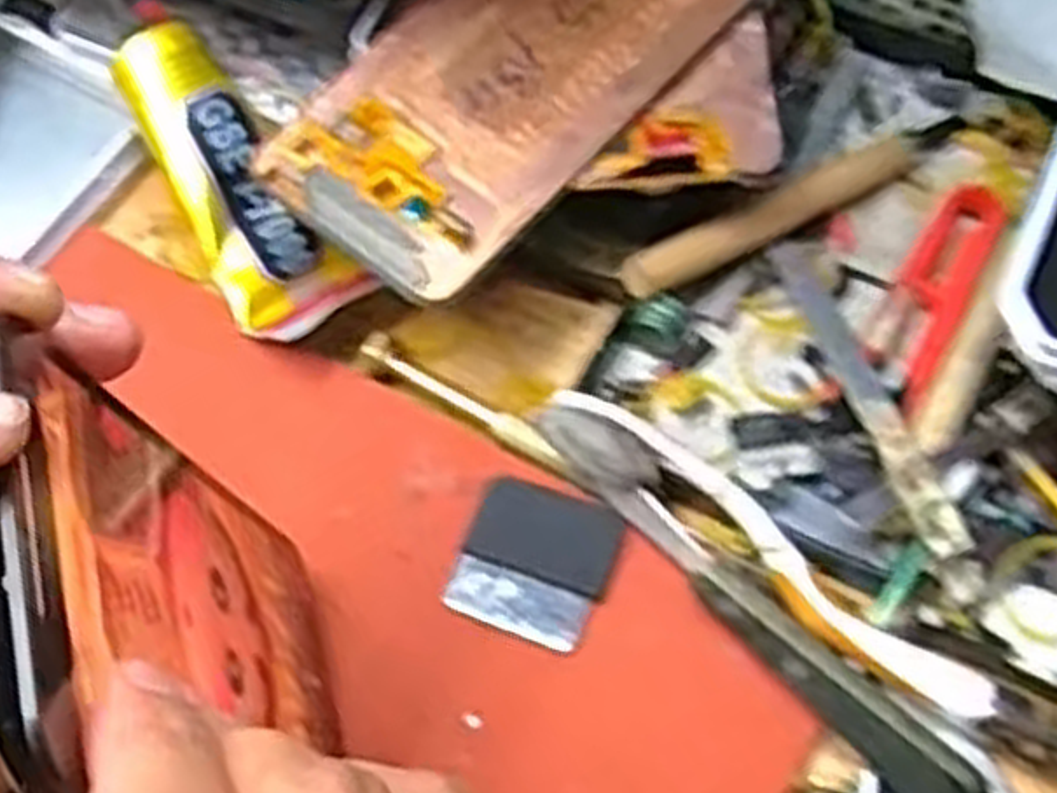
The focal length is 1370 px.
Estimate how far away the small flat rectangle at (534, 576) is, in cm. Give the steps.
Edge pixels: (563, 493), (508, 636)
Physical size ≈ 4.0 cm
Apparent size = √((563 - 508)² + (636 - 493)²) = 153 px
Depth = focal length × physical size / apparent size = 1370 × 4.0 / 153 = 35.8 cm
